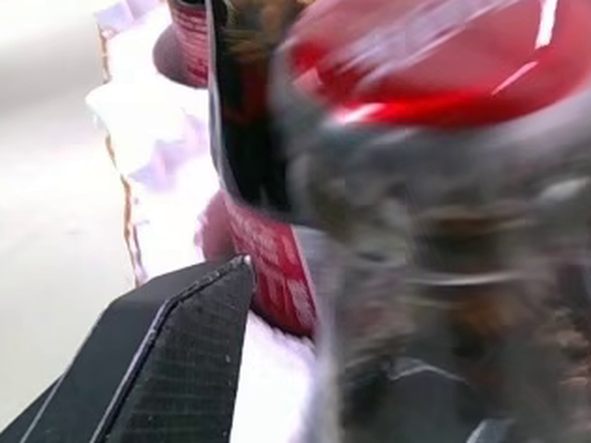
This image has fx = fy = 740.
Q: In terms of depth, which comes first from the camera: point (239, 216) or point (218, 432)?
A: point (218, 432)
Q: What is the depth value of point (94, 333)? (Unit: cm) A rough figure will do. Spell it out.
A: eight centimetres
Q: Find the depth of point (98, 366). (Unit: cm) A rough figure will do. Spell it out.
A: seven centimetres
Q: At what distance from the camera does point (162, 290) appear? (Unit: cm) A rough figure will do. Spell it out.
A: nine centimetres
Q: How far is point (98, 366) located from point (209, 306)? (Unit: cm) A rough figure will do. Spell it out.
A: two centimetres
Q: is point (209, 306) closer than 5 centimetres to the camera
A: no
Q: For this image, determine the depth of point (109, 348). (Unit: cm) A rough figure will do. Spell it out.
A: seven centimetres
